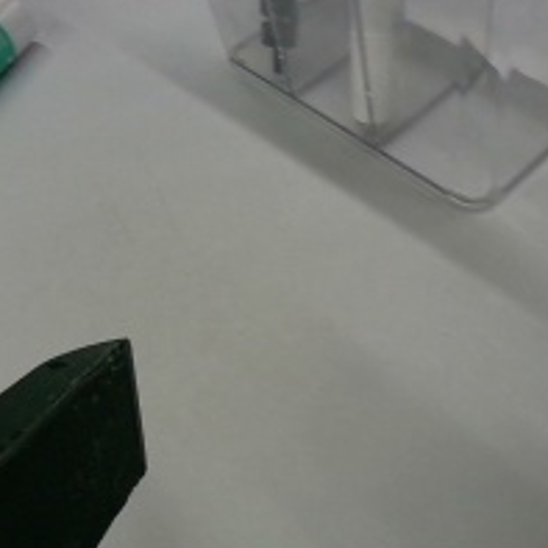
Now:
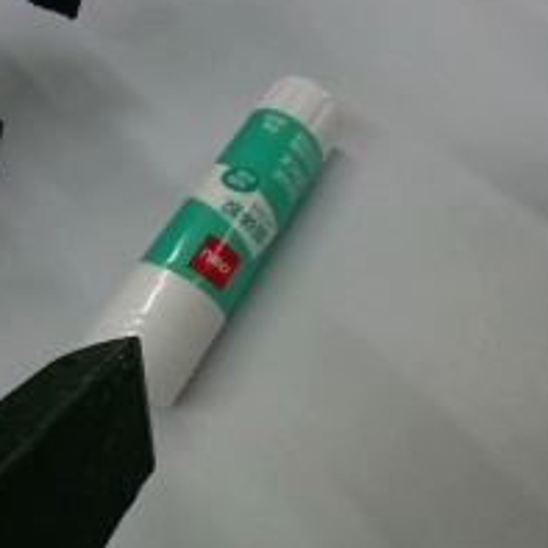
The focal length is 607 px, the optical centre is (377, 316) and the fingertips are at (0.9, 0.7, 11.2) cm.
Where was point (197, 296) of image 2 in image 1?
out of view
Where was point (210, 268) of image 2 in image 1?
out of view
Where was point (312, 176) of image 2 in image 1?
[3, 56]
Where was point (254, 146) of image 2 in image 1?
out of view
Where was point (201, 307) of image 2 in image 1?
out of view
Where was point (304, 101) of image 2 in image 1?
out of view
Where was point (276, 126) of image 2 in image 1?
out of view
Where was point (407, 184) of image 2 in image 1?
[80, 63]
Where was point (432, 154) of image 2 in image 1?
[103, 42]
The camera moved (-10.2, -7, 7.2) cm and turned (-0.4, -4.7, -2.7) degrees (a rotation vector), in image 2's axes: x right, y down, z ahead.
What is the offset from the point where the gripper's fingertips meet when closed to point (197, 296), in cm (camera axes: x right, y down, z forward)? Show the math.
Match in image 1: out of view, so can't triangulate
Depth by eye ≈ 14.3 cm
Right of the camera = (x - centre x) × depth / focal length = (197 - 377) × 14.3 / 607 = -4.2 cm
Down from the camera = (y - centre y) × depth / focal length = (296 - 316) × 14.3 / 607 = -0.5 cm
Offset = (right, down, depth) - fingertips = (-4.2, -0.5, 14.3) - (0.9, 0.7, 11.2) = (-5.1, -1.2, 3.1) cm
Between the fingers? no
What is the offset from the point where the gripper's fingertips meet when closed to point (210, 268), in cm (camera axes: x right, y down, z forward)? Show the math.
Match in image 1: out of view, so can't triangulate
Depth by eye ≈ 14.5 cm
Right of the camera = (x - centre x) × depth / focal length = (210 - 377) × 14.5 / 607 = -4.0 cm
Down from the camera = (y - centre y) × depth / focal length = (268 - 316) × 14.5 / 607 = -1.1 cm
Offset = (right, down, depth) - fingertips = (-4.0, -1.1, 14.5) - (0.9, 0.7, 11.2) = (-4.9, -1.8, 3.3) cm
Between the fingers? no
